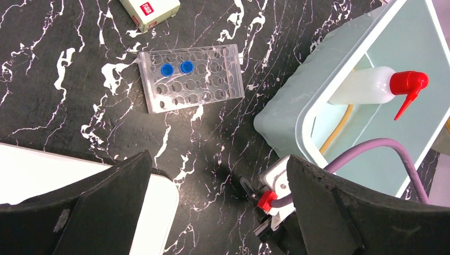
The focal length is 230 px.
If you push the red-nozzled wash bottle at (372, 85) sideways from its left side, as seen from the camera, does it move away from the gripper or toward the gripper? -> Away from the gripper
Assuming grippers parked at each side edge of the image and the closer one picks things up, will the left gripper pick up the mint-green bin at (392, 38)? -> No
